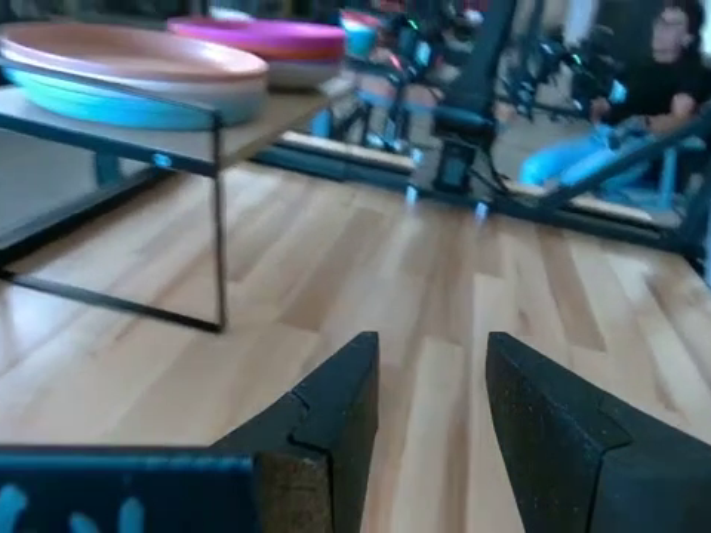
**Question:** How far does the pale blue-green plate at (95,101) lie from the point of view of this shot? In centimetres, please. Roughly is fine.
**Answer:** 33

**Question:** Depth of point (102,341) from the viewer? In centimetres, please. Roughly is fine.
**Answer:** 37

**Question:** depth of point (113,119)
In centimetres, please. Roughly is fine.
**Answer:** 34

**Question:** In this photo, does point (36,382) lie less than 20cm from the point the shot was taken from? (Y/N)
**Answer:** N.

